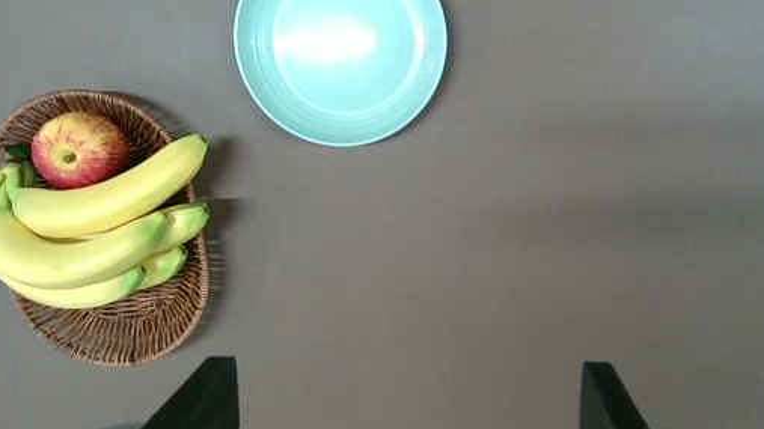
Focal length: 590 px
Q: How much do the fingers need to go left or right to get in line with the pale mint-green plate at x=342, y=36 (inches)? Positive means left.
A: +3.6
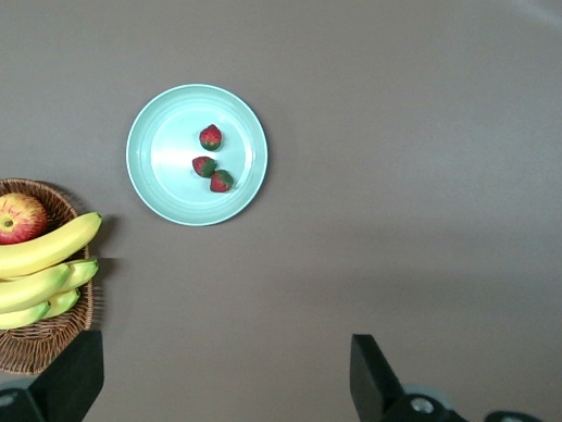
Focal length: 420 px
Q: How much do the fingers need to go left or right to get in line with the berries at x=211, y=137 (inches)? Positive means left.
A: +2.0
